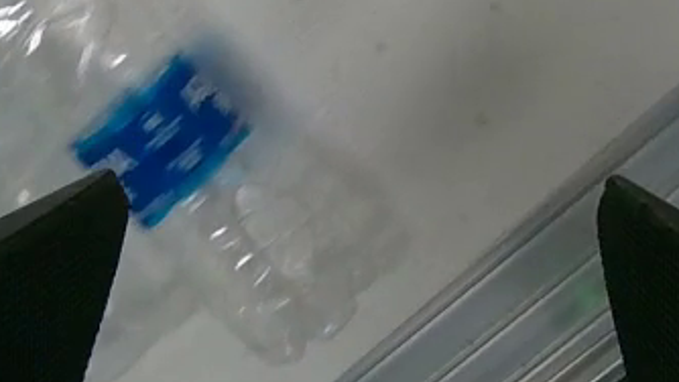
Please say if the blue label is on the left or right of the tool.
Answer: Left.
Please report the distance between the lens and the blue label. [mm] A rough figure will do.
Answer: 286 mm.
